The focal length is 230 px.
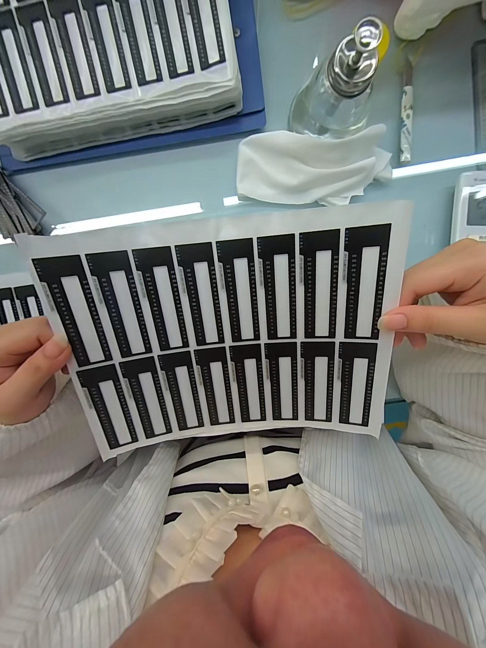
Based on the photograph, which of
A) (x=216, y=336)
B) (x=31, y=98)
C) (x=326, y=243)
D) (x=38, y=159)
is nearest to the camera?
(x=326, y=243)

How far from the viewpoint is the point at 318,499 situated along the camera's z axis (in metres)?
0.202

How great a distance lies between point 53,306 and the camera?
16.9cm

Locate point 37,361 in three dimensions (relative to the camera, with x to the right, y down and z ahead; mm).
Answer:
(-153, 28, 170)

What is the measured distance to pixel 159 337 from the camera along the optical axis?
200 millimetres

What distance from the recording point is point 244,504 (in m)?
0.227

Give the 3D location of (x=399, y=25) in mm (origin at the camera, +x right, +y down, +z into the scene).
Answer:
(163, -311, 239)

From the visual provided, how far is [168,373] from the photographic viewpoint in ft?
0.699

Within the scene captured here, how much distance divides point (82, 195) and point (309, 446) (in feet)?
1.341

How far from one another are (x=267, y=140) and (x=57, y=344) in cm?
28.1

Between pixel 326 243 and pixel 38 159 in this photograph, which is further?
pixel 38 159

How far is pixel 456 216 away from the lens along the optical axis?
0.260 m

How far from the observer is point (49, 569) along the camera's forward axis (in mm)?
180

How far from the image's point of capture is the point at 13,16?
22.0cm

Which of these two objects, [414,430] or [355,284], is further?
[414,430]

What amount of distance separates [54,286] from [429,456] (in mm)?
378

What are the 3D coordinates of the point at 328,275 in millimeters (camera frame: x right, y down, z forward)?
(67, -39, 180)

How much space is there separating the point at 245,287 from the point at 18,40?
0.333m

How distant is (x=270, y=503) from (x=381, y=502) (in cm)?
10.3

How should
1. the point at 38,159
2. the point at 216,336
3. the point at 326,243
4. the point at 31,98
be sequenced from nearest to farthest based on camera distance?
the point at 326,243 → the point at 216,336 → the point at 31,98 → the point at 38,159

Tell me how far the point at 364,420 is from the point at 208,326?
0.562 ft

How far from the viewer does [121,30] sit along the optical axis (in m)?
0.222

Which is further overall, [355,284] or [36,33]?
[36,33]
